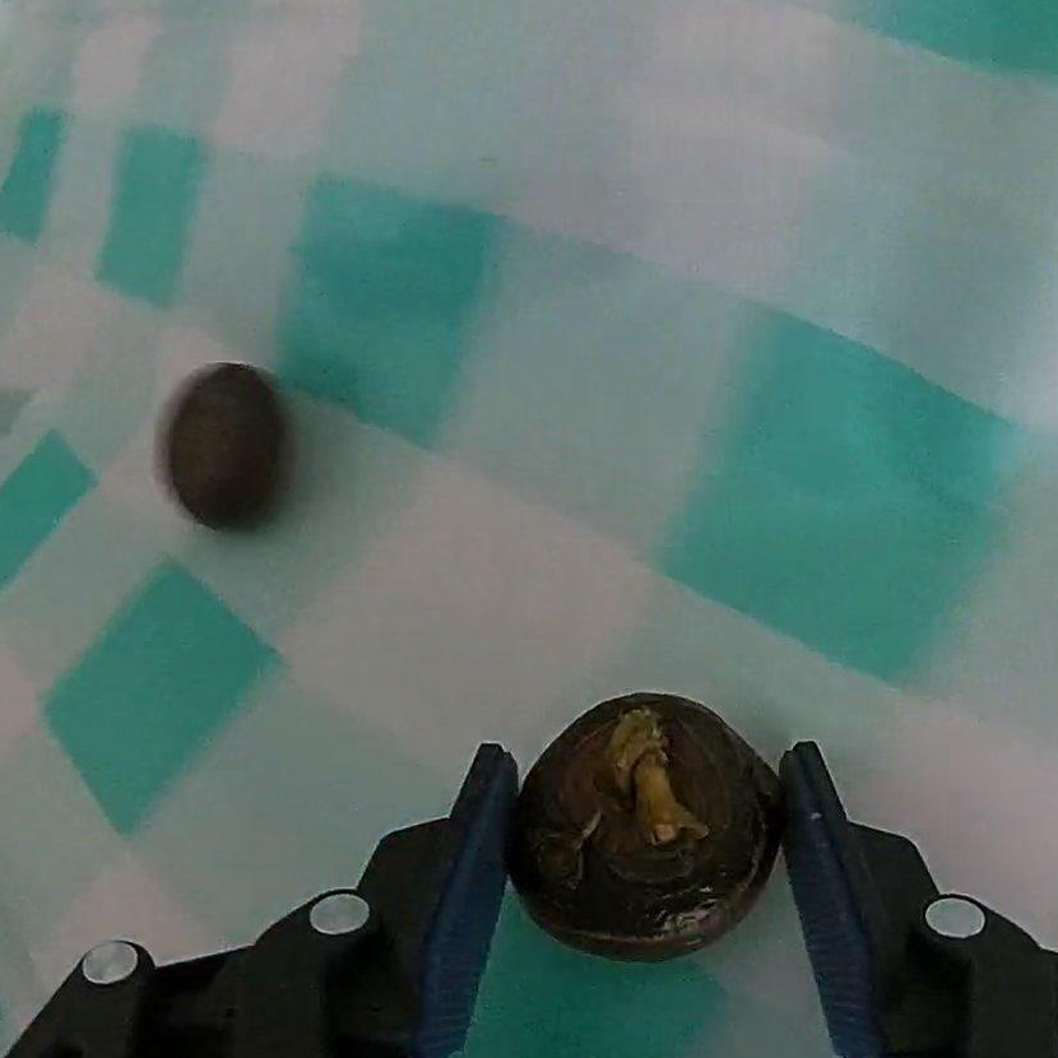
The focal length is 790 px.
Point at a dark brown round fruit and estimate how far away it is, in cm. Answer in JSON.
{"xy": [646, 818], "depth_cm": 10.1}
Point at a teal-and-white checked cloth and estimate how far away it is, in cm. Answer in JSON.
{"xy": [994, 267], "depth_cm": 11.2}
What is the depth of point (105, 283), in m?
0.20
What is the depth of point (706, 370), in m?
0.14
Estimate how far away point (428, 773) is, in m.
0.13
